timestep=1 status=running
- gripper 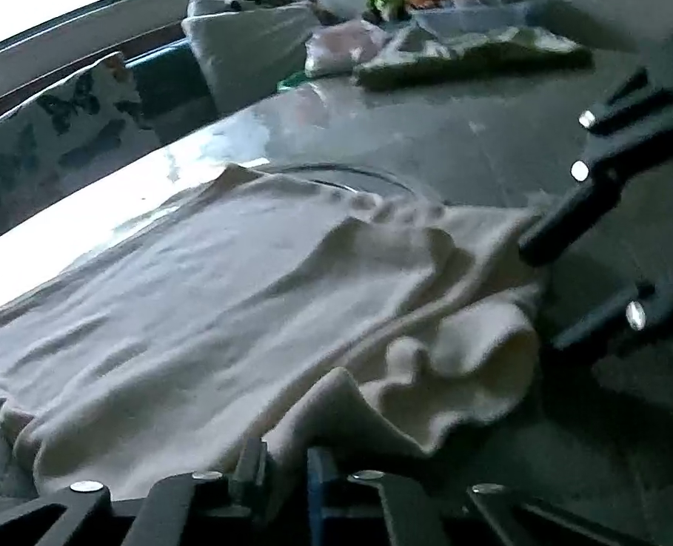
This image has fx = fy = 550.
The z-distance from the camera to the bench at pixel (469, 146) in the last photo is 438 millimetres.
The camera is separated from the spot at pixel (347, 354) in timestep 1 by 217 millimetres.
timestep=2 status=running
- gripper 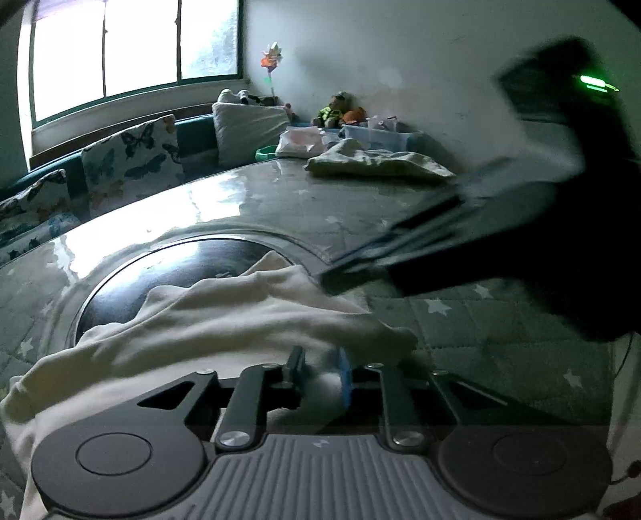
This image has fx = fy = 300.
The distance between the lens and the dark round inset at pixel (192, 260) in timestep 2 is 298 millimetres.
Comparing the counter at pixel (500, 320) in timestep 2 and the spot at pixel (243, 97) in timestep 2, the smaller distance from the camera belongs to the counter at pixel (500, 320) in timestep 2.
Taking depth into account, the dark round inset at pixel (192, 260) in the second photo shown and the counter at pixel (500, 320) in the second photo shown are 310 millimetres apart.
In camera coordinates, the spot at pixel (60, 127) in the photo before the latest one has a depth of 1657 millimetres.
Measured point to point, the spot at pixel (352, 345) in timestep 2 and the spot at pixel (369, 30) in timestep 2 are 2121 millimetres apart.
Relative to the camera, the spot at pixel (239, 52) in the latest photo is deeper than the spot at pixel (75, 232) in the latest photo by 1834 millimetres.
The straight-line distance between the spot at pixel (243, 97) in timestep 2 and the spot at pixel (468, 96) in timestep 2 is 1508 millimetres.
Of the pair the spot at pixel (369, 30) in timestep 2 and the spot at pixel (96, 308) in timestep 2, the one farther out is the spot at pixel (369, 30) in timestep 2.
